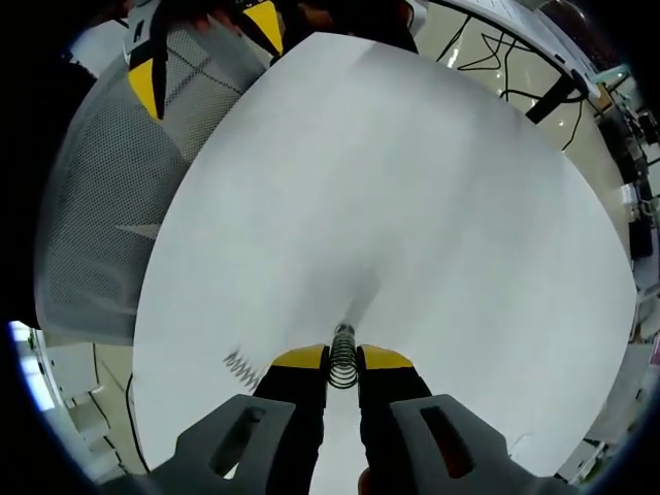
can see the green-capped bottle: no
the point at column 275, row 217 depth from viewpoint: 184 mm
line length the point at column 458, row 259 to the point at column 349, row 155: 138 mm
spring position in the image: column 342, row 369
